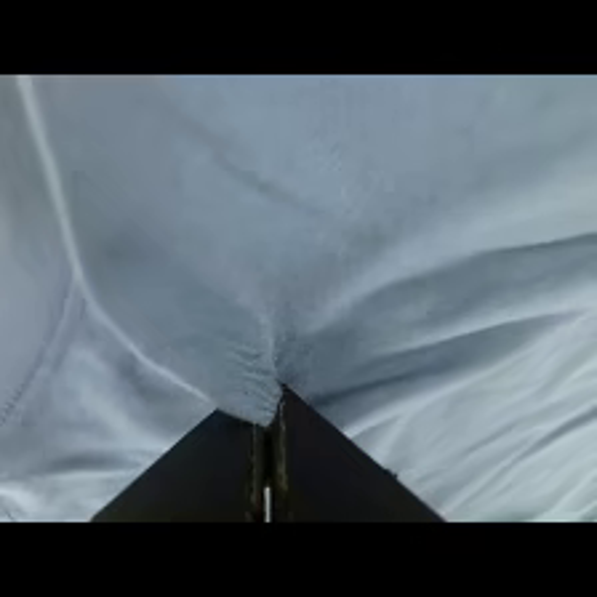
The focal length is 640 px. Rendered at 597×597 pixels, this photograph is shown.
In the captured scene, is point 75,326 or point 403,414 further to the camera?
point 403,414

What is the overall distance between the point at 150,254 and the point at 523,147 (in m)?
0.132

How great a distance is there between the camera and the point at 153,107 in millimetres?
172

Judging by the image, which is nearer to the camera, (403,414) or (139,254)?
(139,254)

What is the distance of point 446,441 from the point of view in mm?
312

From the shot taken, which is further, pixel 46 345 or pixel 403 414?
pixel 403 414

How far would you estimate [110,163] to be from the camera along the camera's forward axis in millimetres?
176

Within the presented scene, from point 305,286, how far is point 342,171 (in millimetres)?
43

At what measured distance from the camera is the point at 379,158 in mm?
205

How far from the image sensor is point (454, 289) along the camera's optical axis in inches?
9.82

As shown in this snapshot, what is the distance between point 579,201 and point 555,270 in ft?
0.106

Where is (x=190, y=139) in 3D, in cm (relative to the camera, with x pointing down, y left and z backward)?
(-4.8, 2.5, -18.0)

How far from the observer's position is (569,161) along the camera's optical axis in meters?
0.232

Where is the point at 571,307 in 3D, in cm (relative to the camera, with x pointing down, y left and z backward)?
(0.0, -13.0, -28.4)

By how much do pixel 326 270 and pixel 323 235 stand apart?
0.014 metres

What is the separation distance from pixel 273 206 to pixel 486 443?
7.67 inches

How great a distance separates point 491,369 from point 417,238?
94 mm

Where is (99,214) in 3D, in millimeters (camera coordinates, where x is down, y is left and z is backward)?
(-27, 51, -183)

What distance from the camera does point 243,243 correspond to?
205 mm

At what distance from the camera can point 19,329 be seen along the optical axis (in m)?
0.196

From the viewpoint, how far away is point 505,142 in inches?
8.57
